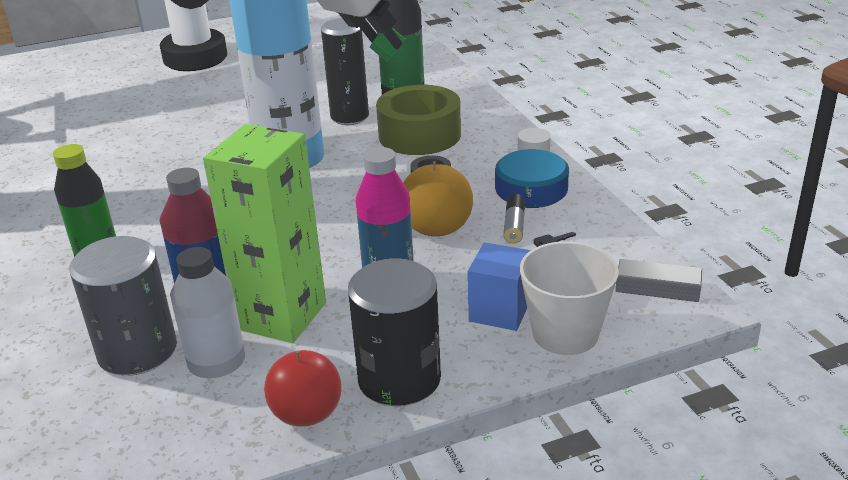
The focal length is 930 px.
range the can at column 532, row 177 to the block at column 497, row 287: 22.9 cm.
width (the box at column 267, row 229): 9.0 cm.
width of the can at column 532, row 177: 8.3 cm.
